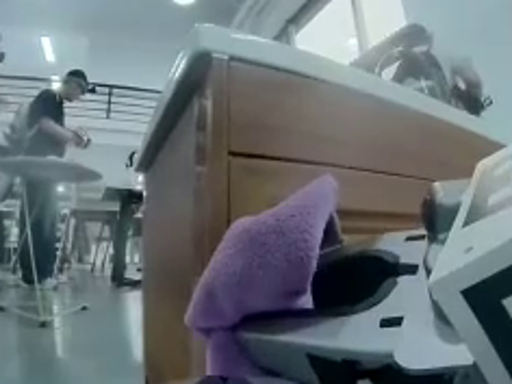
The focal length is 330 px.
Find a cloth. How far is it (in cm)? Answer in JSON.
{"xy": [261, 267], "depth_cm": 16.1}
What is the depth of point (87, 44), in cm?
518.6
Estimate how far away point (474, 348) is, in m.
0.08
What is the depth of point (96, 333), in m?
1.12
